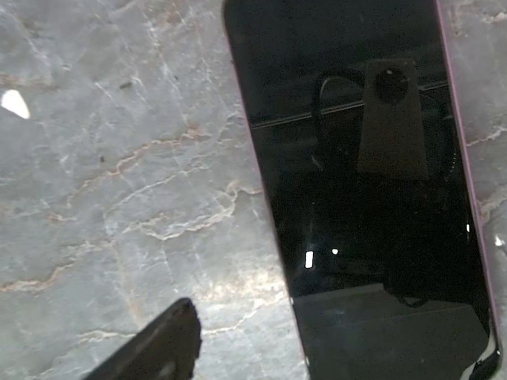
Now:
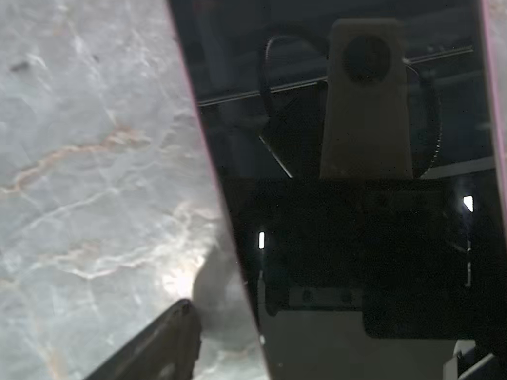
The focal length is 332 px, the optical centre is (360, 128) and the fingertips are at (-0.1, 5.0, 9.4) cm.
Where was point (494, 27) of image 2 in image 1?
[456, 47]
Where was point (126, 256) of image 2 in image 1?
[191, 222]
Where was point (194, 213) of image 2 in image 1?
[240, 189]
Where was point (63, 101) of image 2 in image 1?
[152, 108]
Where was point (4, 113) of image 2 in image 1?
[113, 118]
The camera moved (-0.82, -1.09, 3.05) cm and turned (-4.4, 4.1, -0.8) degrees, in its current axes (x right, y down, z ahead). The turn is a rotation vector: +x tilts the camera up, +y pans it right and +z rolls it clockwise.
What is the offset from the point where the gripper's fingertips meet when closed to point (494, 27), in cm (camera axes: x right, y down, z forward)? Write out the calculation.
Same point in image 1: (456, 47)
Lens distortion: small
Without the rotation = (456, 47) rotated by (4.4, -4.1, 0.8) degrees = (434, 22)
Shift in x = 434 − 494 = -60 px
Pixels from centre = 434 − 360 = 74 px
Depth = (focal length × move right − pixels from centre × move ahead) / shift = (332 × (-0.82) − 74 × 3.05) / (-60) = (-272.24 − 225.7) / (-60) = -497.94 / (-60) = 8.3 cm
Right of the camera = (x − centre x) × depth / focal length = (494 − 360) × 8.3 / 332 = 3.4 cm
Down from the camera = (y − centre y) × depth / focal length = (27 − 128) × 8.3 / 332 = -2.5 cm
Offset = (right, down, depth) − fingertips = (3.4, -2.5, 8.3) − (-0.1, 5.0, 9.4) = (3.5, -7.5, -1.1) cm
Between the fingers? no
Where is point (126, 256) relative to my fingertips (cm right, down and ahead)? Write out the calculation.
Same point in image 1: (191, 222)
Lens distortion: small
Without the rotation = (191, 222) rotated by (4.4, -4.1, 0.8) degrees = (162, 196)
Shift in y = 196 − 256 = -60 px
Pixels from centre = 196 − 128 = 68 px
Depth = (focal length × move down − pixels from centre × move ahead) / shift = (332 × (-1.09) − 68 × 3.05) / (-60) = (-361.88 − 207.4) / (-60) = -569.28 / (-60) = 9.5 cm
Right of the camera ≈ -6.7 cm
Down from the camera ≈ 3.4 cm
Offset = (right, down, depth) − fingertips = (-6.7, 3.4, 9.5) − (-0.1, 5.0, 9.4) = (-6.6, -1.6, 0.1) cm
Between the fingers? no
